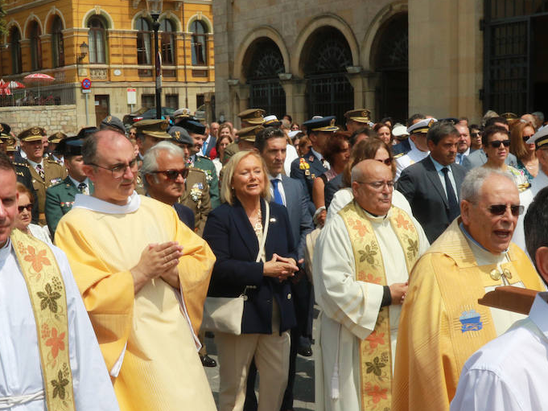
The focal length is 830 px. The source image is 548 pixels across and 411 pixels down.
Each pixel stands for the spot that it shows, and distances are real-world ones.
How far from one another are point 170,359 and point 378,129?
8310 mm

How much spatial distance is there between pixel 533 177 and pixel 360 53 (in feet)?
47.1

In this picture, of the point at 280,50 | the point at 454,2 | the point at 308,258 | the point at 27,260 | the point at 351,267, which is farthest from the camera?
the point at 280,50

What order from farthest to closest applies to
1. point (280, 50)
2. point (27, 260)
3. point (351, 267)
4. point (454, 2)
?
point (280, 50)
point (454, 2)
point (351, 267)
point (27, 260)

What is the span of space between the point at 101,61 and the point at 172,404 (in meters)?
43.3

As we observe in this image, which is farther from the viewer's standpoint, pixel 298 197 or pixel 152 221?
pixel 298 197

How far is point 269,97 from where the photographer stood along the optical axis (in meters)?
24.2

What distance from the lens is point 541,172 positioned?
628 cm

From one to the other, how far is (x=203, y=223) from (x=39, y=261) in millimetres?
4482

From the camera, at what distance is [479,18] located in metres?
15.8

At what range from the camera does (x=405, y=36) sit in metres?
20.4

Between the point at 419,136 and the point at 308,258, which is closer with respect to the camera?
the point at 308,258

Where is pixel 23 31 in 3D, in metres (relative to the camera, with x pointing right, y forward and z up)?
(-14.70, 48.75, 10.20)

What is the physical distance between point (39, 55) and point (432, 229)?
4425 centimetres

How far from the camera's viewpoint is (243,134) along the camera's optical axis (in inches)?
338

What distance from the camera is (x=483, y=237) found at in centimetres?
353

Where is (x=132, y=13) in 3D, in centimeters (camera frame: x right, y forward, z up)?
(-784, 4631, 1057)

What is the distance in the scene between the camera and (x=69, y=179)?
23.5 feet

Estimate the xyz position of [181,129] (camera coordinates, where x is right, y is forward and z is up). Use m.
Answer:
(-0.93, 8.37, 0.76)

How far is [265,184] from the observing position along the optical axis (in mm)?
5562

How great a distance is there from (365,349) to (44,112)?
3466 cm

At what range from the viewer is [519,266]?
144 inches
